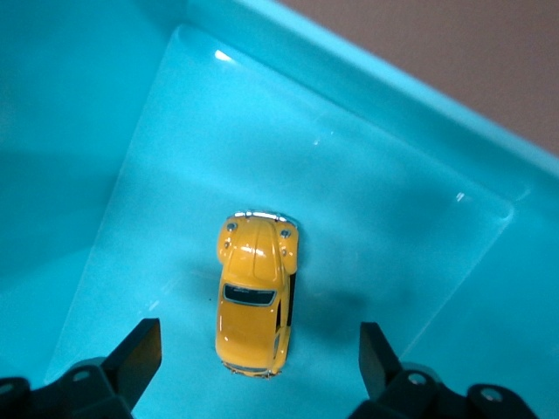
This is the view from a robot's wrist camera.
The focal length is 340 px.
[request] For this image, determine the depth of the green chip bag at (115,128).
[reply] can't see any green chip bag
[request] Let me know the depth of the spot at pixel (373,16).
[reply] about 178 millimetres
[request] Tell me the distance between the camera and the glossy yellow-orange beetle car at (253,298).
[reply] about 191 millimetres
